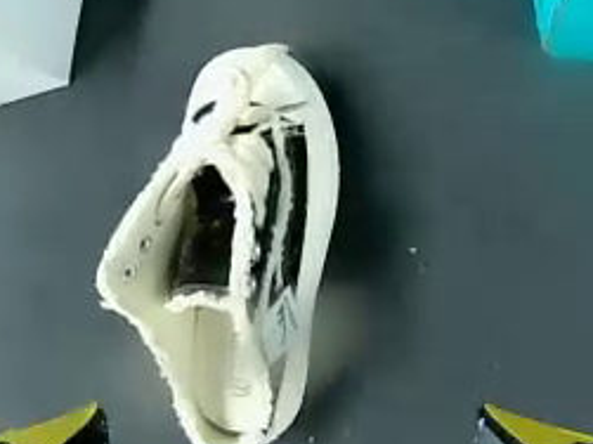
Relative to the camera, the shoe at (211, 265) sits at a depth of 278 millimetres.
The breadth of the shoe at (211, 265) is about 125 millimetres.
